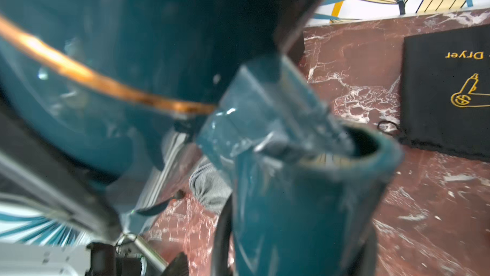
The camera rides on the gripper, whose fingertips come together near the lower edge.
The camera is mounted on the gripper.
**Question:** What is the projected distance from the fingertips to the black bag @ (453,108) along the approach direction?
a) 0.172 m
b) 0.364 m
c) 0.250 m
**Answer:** c

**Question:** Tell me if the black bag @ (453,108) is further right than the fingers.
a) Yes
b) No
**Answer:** a

